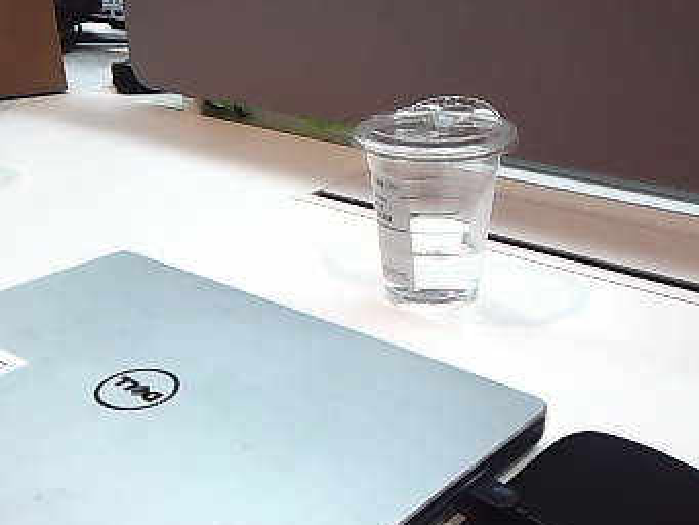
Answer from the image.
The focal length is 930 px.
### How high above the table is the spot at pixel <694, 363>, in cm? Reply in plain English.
Relative to the table, the height of the spot at pixel <694, 363> is 0.0 cm.

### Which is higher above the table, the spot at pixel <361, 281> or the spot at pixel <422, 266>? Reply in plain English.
The one that's higher is the spot at pixel <422, 266>.

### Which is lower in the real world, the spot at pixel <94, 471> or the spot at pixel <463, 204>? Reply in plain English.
The one that's lower is the spot at pixel <94, 471>.

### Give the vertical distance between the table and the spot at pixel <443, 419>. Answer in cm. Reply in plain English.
Relative to the table, the height of the spot at pixel <443, 419> is 1.9 cm.

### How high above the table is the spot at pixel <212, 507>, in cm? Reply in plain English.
The spot at pixel <212, 507> is 1.8 cm above the table.

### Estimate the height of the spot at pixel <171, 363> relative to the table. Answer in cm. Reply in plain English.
Relative to the table, the height of the spot at pixel <171, 363> is 2.0 cm.

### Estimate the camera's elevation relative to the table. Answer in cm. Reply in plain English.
The lens's height over the table is 23.7 cm.

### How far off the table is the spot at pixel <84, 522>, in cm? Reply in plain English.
Measured up from the table, the spot at pixel <84, 522> is at 1.8 cm.

